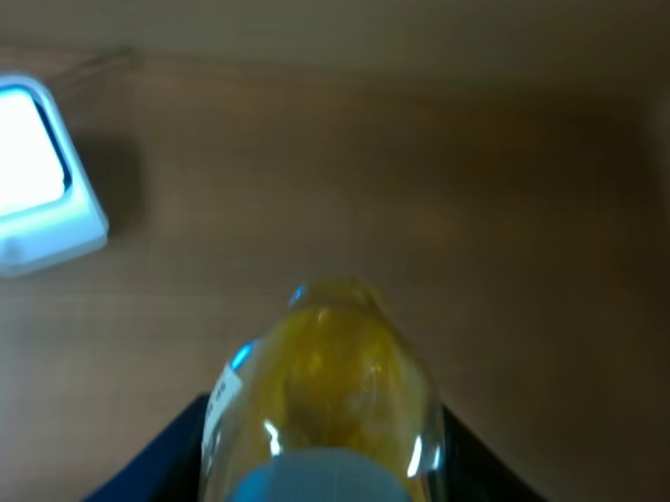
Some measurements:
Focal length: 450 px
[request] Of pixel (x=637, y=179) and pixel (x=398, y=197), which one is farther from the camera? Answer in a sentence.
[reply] Of the two, pixel (x=398, y=197) and pixel (x=637, y=179), the farther is pixel (x=637, y=179).
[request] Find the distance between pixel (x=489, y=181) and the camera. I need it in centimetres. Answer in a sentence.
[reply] The estimated depth of pixel (x=489, y=181) from the camera is 51 cm.
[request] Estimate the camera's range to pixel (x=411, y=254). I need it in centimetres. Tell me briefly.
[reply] The picture puts pixel (x=411, y=254) at a depth of 47 cm.
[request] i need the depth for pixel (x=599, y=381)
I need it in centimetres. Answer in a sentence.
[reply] The estimated depth of pixel (x=599, y=381) from the camera is 49 cm.
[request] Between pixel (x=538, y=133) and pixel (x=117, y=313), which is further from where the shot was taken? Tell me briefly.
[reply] For pixel (x=117, y=313) versus pixel (x=538, y=133), the deeper object is pixel (x=538, y=133).
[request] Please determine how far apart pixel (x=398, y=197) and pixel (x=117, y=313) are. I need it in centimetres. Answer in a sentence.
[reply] The vector from pixel (x=398, y=197) to pixel (x=117, y=313) has a length of 29 cm.
